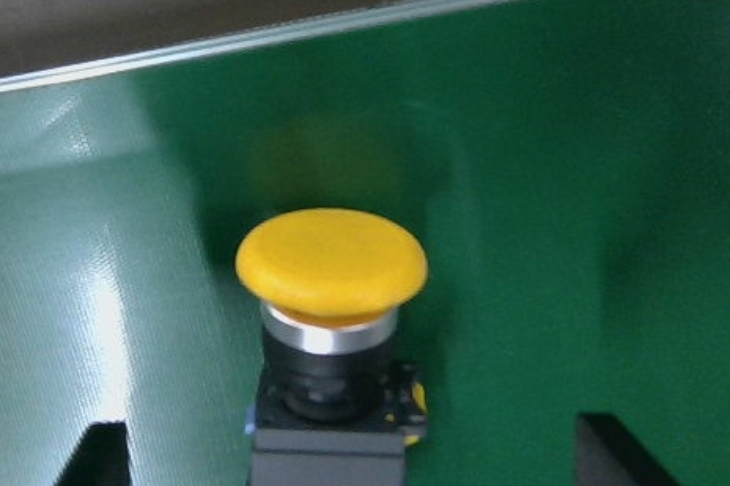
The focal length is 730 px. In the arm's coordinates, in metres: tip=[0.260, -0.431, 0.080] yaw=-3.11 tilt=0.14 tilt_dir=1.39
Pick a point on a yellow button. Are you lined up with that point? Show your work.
Yellow button: at (343, 265)
Spot straight below the gripper: (346, 433)
Offset right in the image ~ -0.001 m
Offset up in the image ~ 0.039 m
Image right, in the arm's axes = (cos(yaw), sin(yaw)) = (cos(-3.11), sin(-3.11)) = (-1.000, -0.032)
Image up, in the arm's axes = (-sin(yaw), cos(yaw)) = (0.032, -1.000)
Move = offset right * image right + offset up * image up = -0.001 * (-1.000, -0.032) + 0.039 * (0.032, -1.000) = (0.002, -0.039) m
Goal = tip + move = (0.260, -0.431) + (0.002, -0.039) = (0.262, -0.470) m
Distance to move = sqrt(0.002**2 + (-0.039)**2) = 0.039 m
Lined up (within 0.02 m)? 0.039 >= 0.02, so no
